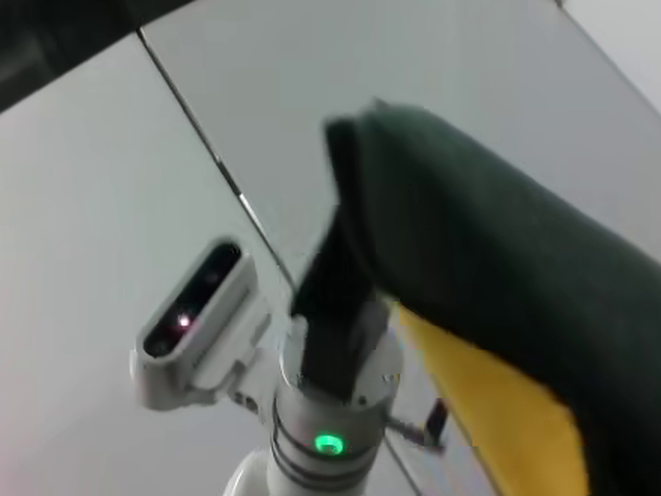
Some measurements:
the surface at (95, 143) z-depth = 34.9 inches
the surface at (106, 469) distance from the surface at (655, 83) = 22.8 inches
the surface at (655, 83) distance to camera = 32.1 inches
sensor-to-surface at (106, 469) distance = 30.0 inches
Distance (the surface at (172, 184), the surface at (135, 397)) = 7.8 inches
the surface at (100, 184) camera range = 34.1 inches
closest to lens, the surface at (79, 23) or the surface at (135, 397) = the surface at (135, 397)
the surface at (172, 184) camera depth = 33.5 inches
